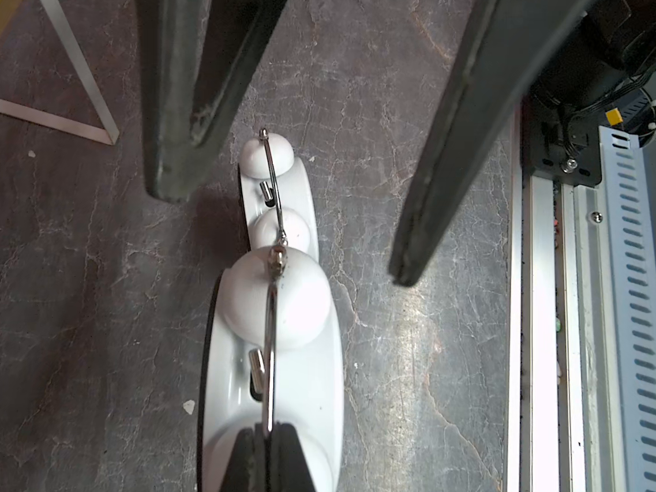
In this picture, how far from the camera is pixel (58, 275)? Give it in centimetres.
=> 27.8 centimetres
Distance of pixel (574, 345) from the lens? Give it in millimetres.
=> 363 millimetres
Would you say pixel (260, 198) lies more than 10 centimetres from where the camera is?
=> Yes
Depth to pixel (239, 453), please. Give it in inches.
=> 3.2 inches
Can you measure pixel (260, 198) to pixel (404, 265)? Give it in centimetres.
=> 18.1 centimetres
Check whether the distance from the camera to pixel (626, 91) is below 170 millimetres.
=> No
